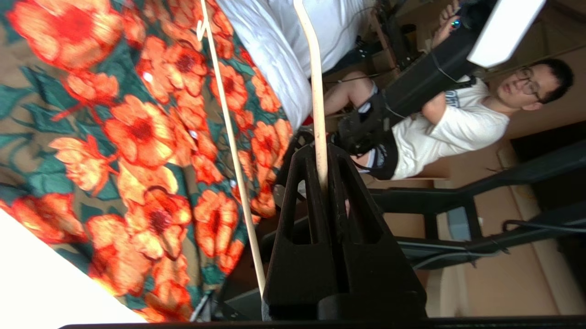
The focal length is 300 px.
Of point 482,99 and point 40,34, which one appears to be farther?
point 482,99

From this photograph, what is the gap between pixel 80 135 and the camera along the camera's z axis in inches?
13.57

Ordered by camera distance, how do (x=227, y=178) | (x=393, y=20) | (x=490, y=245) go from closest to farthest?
1. (x=490, y=245)
2. (x=227, y=178)
3. (x=393, y=20)

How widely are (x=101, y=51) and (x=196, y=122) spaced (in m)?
0.160

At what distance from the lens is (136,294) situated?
34.3 centimetres

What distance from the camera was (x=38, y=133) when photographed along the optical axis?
1.032 ft

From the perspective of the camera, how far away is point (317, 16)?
45.01 inches

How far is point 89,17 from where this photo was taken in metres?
0.372

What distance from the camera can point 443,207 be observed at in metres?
0.353

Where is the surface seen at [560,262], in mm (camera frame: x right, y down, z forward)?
(953, 337, 1031)

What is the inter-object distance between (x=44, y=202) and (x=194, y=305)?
23.2 centimetres

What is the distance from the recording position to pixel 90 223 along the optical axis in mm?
335

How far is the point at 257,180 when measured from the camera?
23.01 inches

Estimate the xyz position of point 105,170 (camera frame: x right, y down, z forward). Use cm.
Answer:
(-22.6, 0.3, 35.8)

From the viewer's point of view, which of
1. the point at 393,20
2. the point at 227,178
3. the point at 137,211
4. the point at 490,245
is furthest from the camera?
the point at 393,20

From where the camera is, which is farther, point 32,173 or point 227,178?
point 227,178

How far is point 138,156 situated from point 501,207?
1461 mm

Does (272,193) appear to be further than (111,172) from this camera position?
Yes

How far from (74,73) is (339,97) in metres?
1.252

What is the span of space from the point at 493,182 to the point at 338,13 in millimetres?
1115

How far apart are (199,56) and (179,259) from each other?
1.144 ft

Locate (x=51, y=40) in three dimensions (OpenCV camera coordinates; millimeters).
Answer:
(-280, -149, 342)

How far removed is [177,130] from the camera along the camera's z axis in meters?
0.459
